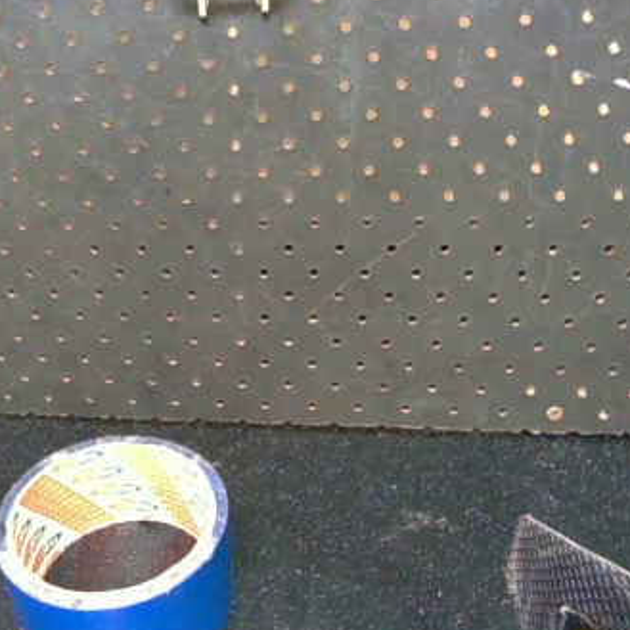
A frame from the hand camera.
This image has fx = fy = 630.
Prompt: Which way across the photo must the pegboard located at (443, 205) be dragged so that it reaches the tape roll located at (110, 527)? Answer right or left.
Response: left

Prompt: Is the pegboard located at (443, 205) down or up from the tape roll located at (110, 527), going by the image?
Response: up

